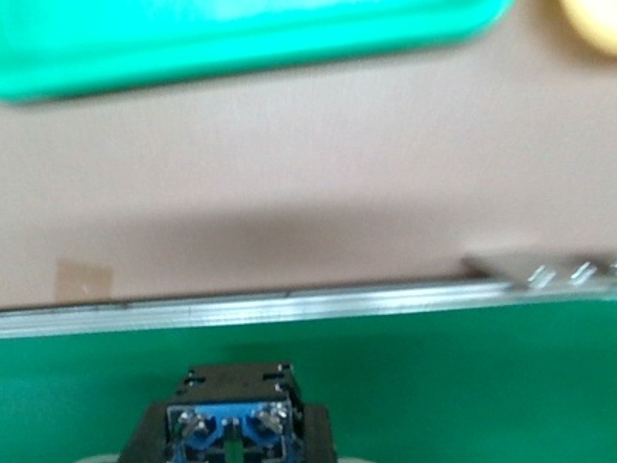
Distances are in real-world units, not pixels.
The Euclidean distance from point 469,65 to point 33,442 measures 24.7 centimetres.
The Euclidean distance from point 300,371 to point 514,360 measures 8.0 centimetres.
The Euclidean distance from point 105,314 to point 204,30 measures 13.5 centimetres.
